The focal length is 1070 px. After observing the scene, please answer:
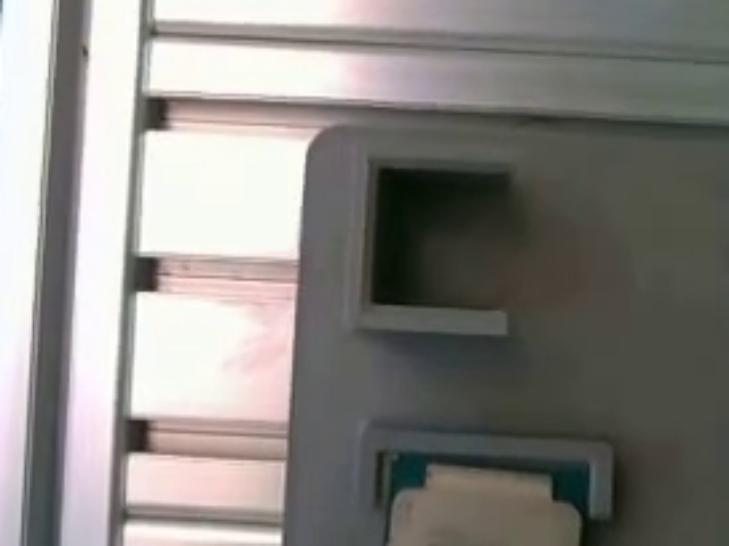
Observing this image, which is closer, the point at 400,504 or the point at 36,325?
the point at 400,504

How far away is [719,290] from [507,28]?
82mm

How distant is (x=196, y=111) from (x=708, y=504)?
157 mm

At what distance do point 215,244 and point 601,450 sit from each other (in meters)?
0.10

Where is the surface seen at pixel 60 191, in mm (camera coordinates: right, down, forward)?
(-75, -20, 266)

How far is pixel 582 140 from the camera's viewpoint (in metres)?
0.25

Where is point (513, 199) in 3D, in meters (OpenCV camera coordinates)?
(0.036, -0.018, 0.254)

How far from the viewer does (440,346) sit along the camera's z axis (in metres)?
0.25

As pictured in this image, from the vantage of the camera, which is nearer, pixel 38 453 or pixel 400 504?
pixel 400 504

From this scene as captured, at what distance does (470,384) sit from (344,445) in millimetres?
33

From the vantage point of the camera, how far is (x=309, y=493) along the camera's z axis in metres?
0.25

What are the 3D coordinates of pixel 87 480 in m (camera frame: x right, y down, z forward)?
(-0.068, 0.051, 0.263)

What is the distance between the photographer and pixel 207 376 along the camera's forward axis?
0.862ft

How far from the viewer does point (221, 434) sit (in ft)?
0.86

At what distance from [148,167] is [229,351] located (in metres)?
0.05

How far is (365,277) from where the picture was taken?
0.22 metres

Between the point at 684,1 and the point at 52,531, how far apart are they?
20.4 centimetres

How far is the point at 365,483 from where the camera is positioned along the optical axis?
24.1cm

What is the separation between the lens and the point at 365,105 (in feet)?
0.86

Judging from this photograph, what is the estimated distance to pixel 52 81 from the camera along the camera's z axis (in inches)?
10.42
